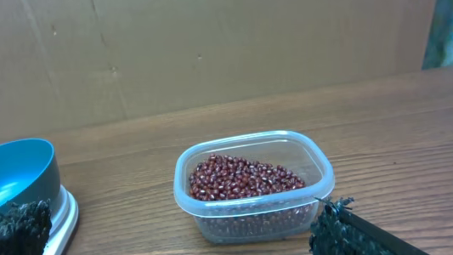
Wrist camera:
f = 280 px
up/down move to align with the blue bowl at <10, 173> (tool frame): down: 6.6 inches
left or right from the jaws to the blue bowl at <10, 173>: left
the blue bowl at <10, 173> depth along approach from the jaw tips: 9.8 inches
